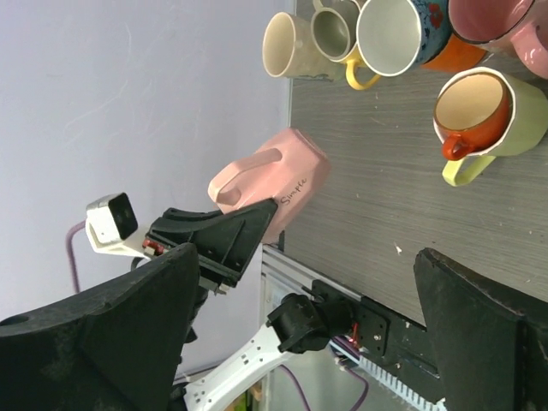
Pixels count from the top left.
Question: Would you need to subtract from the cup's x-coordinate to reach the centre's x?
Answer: yes

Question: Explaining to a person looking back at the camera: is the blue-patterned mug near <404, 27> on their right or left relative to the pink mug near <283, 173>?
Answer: left

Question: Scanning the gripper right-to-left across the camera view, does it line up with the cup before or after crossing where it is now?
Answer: before

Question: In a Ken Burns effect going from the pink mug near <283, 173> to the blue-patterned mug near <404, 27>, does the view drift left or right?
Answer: right

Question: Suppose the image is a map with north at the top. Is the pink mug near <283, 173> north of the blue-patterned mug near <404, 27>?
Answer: no

